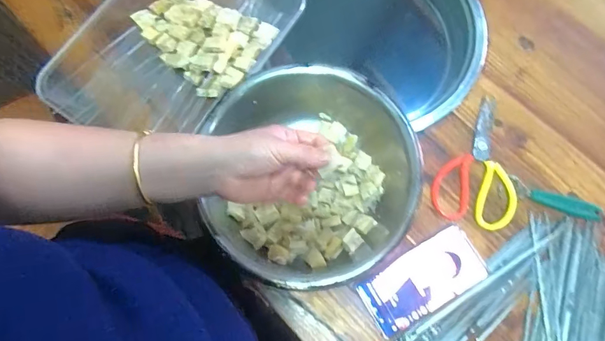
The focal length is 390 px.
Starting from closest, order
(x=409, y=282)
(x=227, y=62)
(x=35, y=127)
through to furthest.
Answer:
(x=35, y=127)
(x=409, y=282)
(x=227, y=62)

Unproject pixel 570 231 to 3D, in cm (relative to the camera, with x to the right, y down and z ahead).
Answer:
(36.6, 8.3, 53.3)

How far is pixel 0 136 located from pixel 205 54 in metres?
0.30

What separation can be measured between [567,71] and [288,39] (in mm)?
545

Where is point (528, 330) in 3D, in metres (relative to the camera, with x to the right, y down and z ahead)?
(0.288, 0.203, 0.497)

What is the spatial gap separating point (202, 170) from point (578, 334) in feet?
1.65

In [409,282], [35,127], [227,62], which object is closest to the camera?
[35,127]

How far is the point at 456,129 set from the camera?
575 mm

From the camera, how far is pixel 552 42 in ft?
2.08

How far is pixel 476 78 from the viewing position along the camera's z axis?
60.0 cm

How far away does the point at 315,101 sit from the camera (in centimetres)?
55.1

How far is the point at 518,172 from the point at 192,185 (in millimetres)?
450

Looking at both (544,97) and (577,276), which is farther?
(544,97)

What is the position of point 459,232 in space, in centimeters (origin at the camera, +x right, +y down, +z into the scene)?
(21.1, 8.4, 52.7)

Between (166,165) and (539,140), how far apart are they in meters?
0.52

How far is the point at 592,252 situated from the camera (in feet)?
1.72

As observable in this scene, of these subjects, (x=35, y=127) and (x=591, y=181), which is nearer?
(x=35, y=127)

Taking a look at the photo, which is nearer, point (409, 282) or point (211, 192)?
point (211, 192)

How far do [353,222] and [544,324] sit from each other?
272 mm

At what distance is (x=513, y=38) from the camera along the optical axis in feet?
2.07

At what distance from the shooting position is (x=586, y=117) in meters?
0.58

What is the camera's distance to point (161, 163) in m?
0.37

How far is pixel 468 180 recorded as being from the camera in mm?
553
